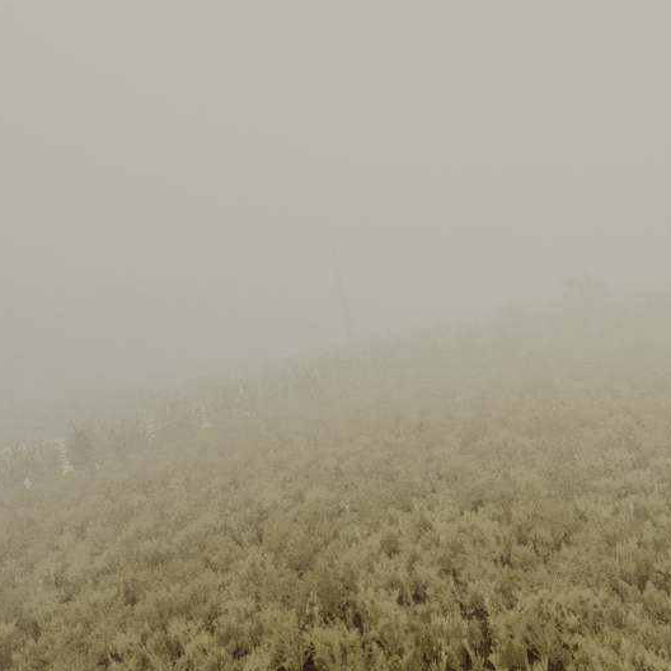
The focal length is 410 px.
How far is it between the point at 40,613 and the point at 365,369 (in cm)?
2063

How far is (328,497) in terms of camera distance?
8.42 meters

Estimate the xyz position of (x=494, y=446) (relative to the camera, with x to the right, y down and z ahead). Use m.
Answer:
(3.68, 2.54, 9.22)

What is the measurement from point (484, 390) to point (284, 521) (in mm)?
10727

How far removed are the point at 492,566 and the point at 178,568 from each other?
16.2 feet

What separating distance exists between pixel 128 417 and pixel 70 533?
41.0ft

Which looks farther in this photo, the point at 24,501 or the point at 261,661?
the point at 24,501

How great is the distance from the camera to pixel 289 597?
6.34 metres

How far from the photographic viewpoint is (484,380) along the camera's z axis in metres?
15.9

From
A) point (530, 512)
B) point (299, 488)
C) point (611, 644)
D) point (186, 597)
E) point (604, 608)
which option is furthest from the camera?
point (299, 488)

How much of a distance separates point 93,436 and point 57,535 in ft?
26.4

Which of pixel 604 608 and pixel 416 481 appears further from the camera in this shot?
pixel 416 481

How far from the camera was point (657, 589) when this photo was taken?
15.6ft

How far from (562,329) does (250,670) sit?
77.9 ft

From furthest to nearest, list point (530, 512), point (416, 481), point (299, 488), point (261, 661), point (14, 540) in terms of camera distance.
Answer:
point (14, 540)
point (299, 488)
point (416, 481)
point (530, 512)
point (261, 661)

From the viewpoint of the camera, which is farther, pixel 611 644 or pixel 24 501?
pixel 24 501

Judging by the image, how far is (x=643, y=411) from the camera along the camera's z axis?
923 centimetres

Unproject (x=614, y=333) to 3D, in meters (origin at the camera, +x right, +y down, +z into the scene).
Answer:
(15.20, -0.09, 21.18)

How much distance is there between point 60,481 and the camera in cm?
1433

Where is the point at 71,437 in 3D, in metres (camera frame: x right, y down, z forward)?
(-11.25, 4.37, 18.46)
